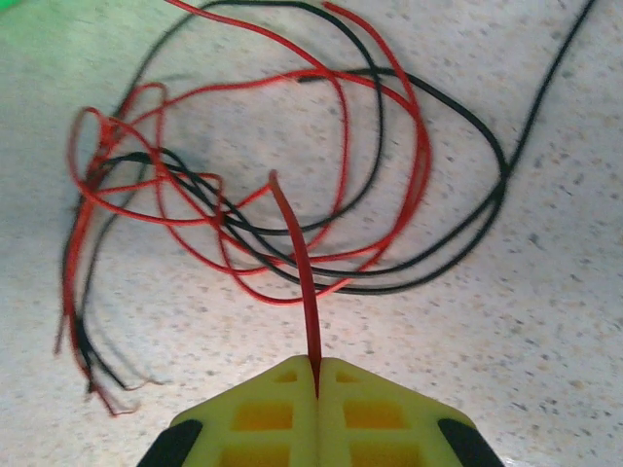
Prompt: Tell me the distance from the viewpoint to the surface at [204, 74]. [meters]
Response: 0.234

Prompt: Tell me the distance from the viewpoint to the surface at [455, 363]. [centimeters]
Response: 16.4

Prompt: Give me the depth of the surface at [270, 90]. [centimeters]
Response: 21.3

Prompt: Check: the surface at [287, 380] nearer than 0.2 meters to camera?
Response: Yes

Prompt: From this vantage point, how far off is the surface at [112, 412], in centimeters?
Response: 25.1

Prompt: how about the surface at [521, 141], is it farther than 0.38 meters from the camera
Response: No

